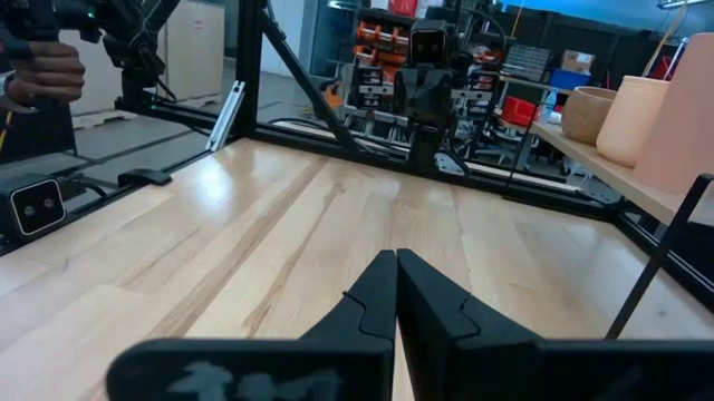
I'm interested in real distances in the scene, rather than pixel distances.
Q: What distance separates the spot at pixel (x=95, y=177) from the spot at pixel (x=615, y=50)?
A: 16 feet
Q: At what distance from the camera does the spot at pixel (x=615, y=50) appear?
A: 12 feet
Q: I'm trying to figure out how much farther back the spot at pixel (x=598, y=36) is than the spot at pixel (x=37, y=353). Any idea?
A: 12 feet
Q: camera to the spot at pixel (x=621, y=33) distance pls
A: 12 feet
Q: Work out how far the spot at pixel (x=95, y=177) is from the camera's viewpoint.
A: 7 feet
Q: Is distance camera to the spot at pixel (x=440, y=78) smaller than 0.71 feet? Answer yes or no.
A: no
